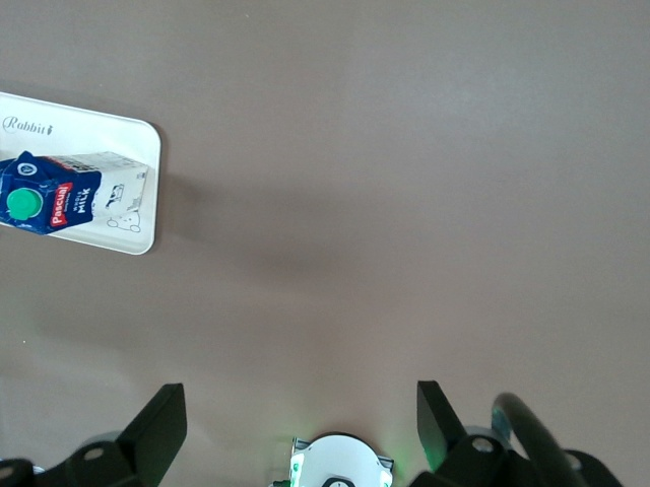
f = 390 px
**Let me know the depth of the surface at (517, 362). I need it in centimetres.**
Estimated at 63.8cm.

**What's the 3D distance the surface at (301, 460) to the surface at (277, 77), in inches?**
roughly 25.6in

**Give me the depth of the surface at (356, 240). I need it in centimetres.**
About 61.9cm from the camera.

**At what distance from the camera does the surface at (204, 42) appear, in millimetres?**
About 569mm from the camera.

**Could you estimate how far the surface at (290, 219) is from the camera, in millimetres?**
Approximately 623mm.

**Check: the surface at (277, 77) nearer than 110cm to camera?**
yes

